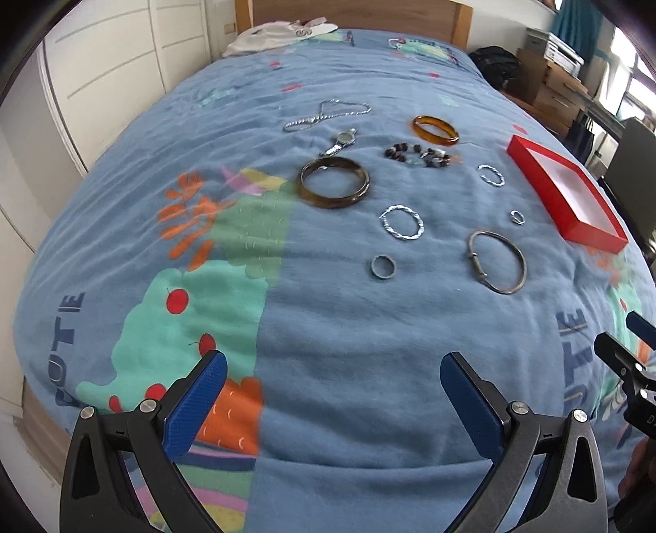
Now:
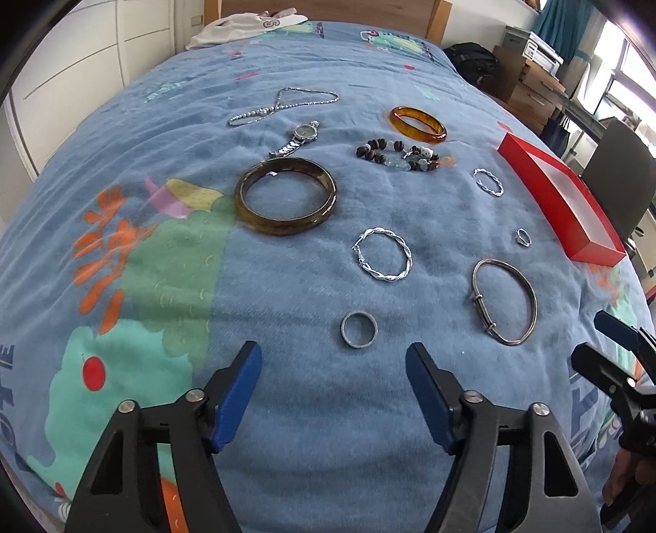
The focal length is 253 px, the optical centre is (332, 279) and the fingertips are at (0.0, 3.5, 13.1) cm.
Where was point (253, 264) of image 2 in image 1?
[311, 224]
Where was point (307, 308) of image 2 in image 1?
[348, 252]
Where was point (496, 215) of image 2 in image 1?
[494, 200]
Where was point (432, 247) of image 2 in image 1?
[439, 220]
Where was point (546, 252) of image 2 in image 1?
[539, 230]
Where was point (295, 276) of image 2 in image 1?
[340, 233]
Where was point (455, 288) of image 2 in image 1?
[455, 248]
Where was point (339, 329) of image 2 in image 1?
[370, 265]
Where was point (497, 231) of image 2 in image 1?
[493, 212]
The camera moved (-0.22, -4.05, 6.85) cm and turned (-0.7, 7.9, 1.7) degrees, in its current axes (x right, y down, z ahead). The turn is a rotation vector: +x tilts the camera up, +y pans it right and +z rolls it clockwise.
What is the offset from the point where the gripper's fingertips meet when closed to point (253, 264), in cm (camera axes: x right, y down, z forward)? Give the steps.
In image 1: (311, 224)
Lens distortion: small
Corrected for the turn = (311, 224) rotated by (0.7, -7.9, -1.7) degrees = (273, 221)
Parallax in y = 221 - 264 = -43 px
Pixels from centre = 221 - 279 = -58 px
Depth = (focal length · move down - pixels from centre · move ahead) / parallax = (253 · (-4.05) - (-58) · 6.85) / (-43) = (-1024.65 - (-397.3)) / (-43) = -627.35 / (-43) = 14.6 cm
Right of the camera ≈ -4.7 cm
Down from the camera ≈ -0.9 cm
From the fingertips = (right, down, depth) - fingertips = (-4.7, -0.9, 14.6) - (0.0, 3.5, 13.1) = (-4.7, -4.4, 1.5) cm
Would closing now pinch that exact spot? no
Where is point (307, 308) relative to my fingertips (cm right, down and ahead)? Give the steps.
In image 1: (348, 252)
Lens distortion: small
Corrected for the turn = (348, 252) rotated by (0.7, -7.9, -1.7) degrees = (312, 249)
Parallax in y = 249 - 308 = -59 px
Pixels from centre = 249 - 279 = -30 px
Depth = (focal length · move down - pixels from centre · move ahead) / parallax = (253 · (-4.05) - (-30) · 6.85) / (-59) = (-1024.65 - (-205.5)) / (-59) = -819.15 / (-59) = 13.9 cm
Right of the camera = (x - centre x) · depth / focal length = (307 - 332) · 13.9 / 253 = -1.4 cm
Down from the camera = (y - centre y) · depth / focal length = (308 - 279) · 13.9 / 253 = 1.6 cm
From the fingertips = (right, down, depth) - fingertips = (-1.4, 1.6, 13.9) - (0.0, 3.5, 13.1) = (-1.4, -1.9, 0.8) cm
Would closing now pinch that exact spot? maybe
